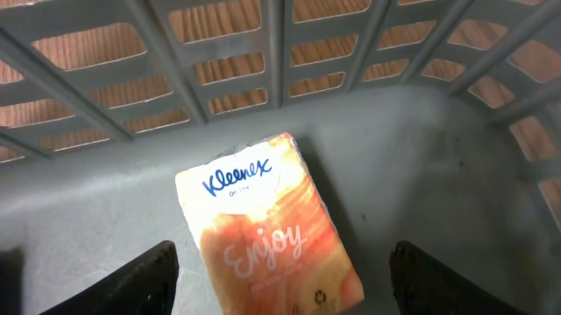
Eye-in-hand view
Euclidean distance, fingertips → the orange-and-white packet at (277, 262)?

0.6 centimetres.

